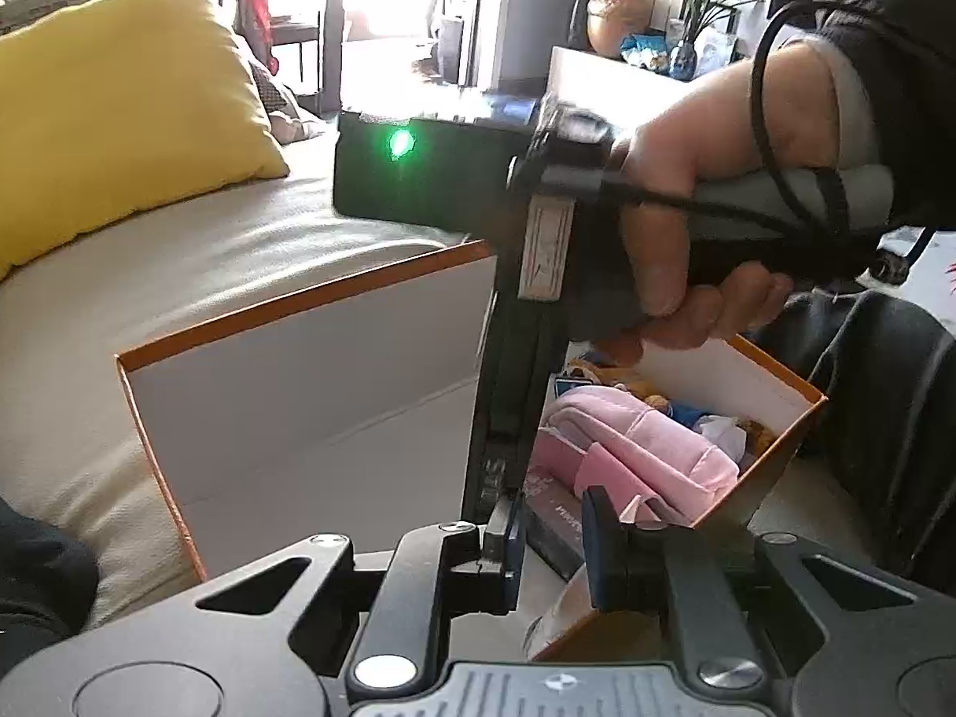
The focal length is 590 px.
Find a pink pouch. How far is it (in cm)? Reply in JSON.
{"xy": [672, 459], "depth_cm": 25.7}
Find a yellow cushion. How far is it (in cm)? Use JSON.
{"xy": [122, 104], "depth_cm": 49.6}
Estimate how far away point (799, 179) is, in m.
0.171
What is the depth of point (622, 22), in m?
2.331
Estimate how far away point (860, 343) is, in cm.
33.3
